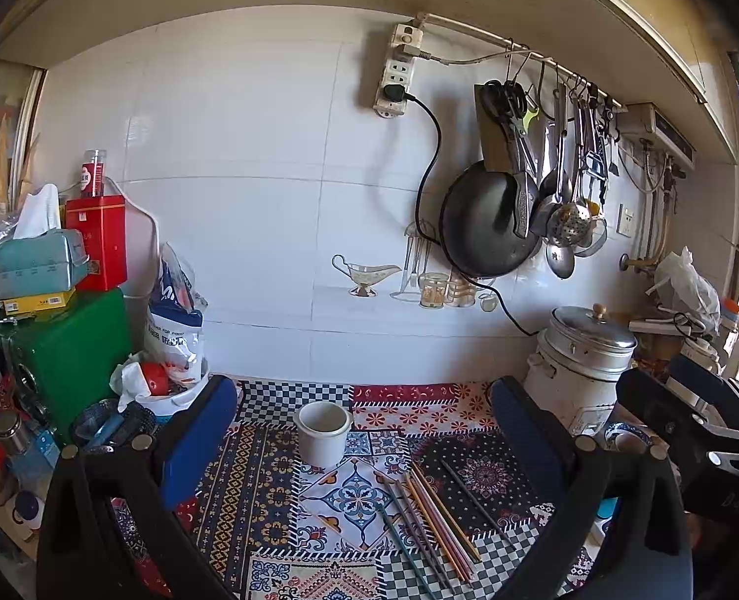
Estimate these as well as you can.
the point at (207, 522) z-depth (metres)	0.309
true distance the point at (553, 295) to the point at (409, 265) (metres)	0.399
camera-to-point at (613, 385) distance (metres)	0.448
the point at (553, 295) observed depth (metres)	0.667
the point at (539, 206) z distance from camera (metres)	0.499
